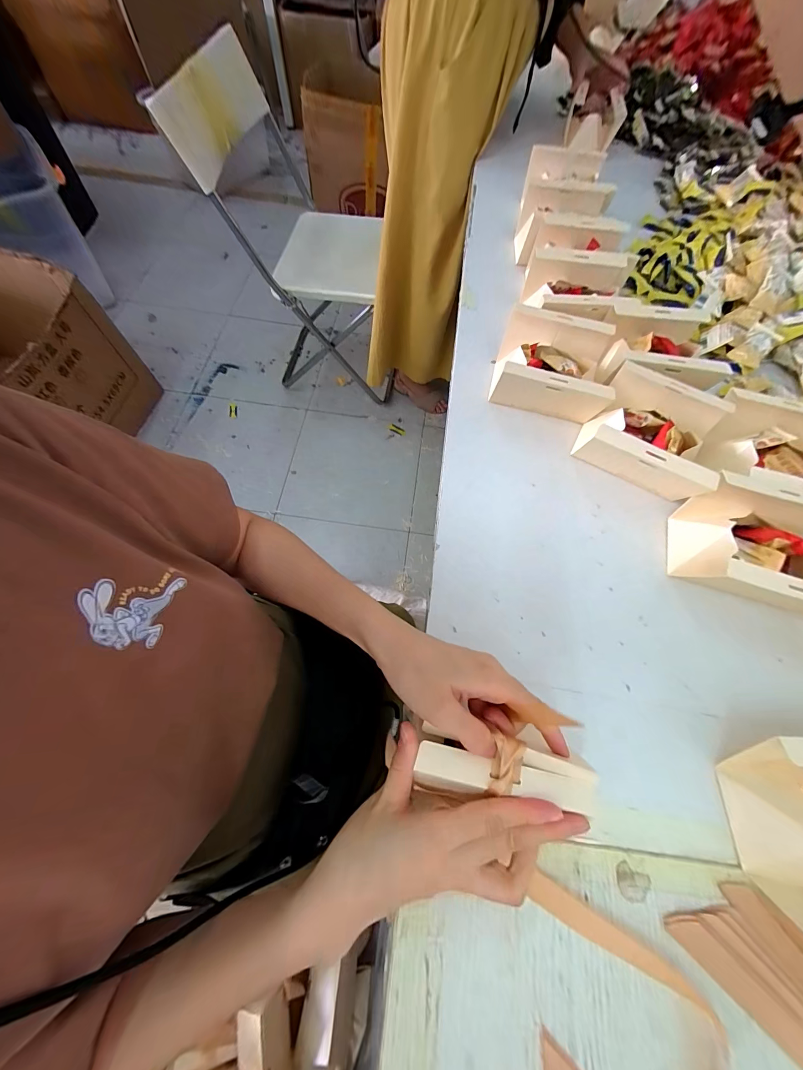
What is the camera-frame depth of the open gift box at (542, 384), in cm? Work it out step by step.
Edge pixels: (493, 369), (614, 397)
Actual size across the line of sight ≈ 15.9 cm
Apparent size = √((614 − 493)² + (397 − 369)²) = 124 px
Focal length ≈ 350 px
Depth = focal length × actual size ÷ apparent size = 350 × 15.9 ÷ 124 = 44.9 cm
